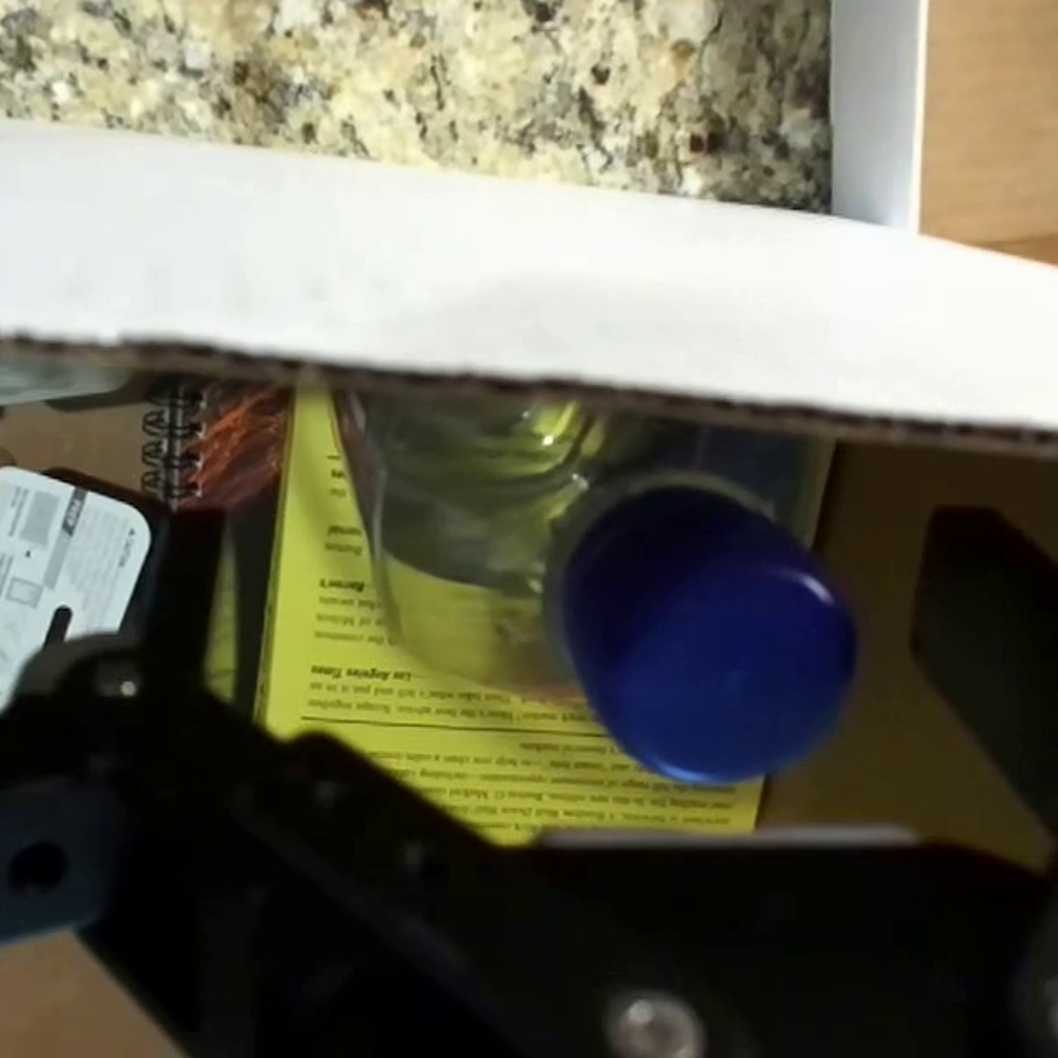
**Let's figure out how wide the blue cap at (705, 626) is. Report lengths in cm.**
2.9

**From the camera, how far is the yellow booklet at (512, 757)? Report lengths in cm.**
34.5

